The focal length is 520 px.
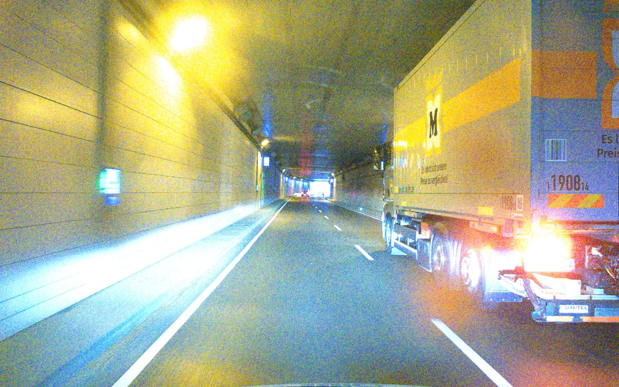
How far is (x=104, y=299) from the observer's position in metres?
6.52

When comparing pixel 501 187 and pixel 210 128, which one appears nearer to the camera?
pixel 501 187

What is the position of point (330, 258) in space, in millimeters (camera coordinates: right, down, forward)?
(380, 1527, 12281)

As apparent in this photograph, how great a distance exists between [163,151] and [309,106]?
36.7 feet

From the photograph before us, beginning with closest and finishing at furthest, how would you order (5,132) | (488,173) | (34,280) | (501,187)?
(5,132) < (34,280) < (501,187) < (488,173)

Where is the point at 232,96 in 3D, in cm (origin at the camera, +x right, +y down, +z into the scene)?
(-285, -310, 1808)

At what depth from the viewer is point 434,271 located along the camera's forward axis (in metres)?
9.33

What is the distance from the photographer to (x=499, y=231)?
20.2 ft

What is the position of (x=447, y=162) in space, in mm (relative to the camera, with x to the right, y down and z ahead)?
(2097, -413, 8188)

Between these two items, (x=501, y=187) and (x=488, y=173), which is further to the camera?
(x=488, y=173)

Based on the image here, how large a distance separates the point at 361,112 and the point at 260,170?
13438mm

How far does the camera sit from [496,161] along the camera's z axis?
6133 mm

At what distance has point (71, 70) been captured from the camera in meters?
5.64

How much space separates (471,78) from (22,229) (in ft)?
18.5

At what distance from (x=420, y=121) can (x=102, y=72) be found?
19.2 ft

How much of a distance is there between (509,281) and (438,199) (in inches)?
108

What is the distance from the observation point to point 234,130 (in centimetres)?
1977

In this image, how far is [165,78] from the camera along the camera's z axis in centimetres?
949

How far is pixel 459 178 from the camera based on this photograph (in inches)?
297

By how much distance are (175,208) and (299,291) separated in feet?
12.2

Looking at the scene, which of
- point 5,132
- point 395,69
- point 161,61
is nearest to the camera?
point 5,132

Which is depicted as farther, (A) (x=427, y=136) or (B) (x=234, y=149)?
(B) (x=234, y=149)

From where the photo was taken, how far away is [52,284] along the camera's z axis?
17.4 ft
